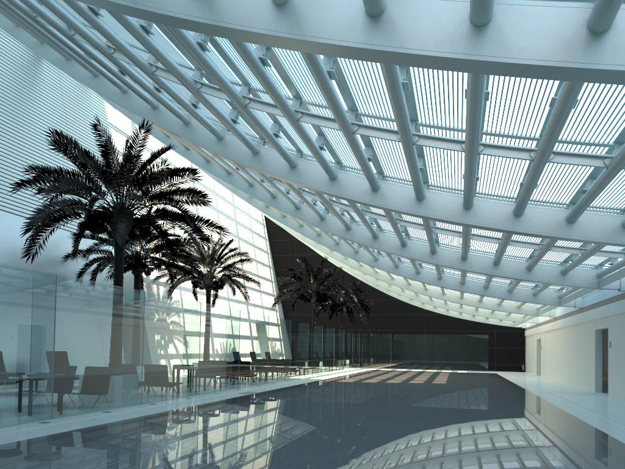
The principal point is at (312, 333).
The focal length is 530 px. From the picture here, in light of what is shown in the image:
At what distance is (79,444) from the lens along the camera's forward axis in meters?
7.47

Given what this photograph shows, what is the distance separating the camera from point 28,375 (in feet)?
30.0

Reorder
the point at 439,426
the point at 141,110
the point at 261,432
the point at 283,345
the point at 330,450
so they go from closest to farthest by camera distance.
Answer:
the point at 330,450
the point at 261,432
the point at 439,426
the point at 141,110
the point at 283,345

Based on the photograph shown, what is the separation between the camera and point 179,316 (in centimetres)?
1405

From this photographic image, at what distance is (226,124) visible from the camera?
10307mm

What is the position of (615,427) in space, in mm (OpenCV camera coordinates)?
(5805, 1792, 10194)

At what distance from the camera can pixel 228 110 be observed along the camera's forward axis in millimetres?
10748

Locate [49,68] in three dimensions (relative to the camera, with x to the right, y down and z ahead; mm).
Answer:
(-10481, -10560, 21227)

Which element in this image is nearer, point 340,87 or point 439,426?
point 340,87

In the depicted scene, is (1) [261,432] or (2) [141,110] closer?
(1) [261,432]

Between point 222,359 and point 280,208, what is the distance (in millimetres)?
5558

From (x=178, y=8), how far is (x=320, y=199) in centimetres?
870

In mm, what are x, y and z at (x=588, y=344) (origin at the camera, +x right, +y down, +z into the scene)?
(10428, 421, 20092)

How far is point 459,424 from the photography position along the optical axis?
10.3 meters

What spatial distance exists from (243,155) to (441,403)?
8102mm

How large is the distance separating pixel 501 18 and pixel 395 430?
648cm

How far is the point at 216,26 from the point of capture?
5364mm

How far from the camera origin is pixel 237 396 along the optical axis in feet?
50.4

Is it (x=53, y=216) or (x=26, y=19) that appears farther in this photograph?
(x=53, y=216)

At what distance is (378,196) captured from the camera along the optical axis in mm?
11080

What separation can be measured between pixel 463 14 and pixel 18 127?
1890 cm

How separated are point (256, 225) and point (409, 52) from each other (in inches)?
1505

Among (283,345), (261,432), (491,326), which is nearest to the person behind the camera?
(261,432)
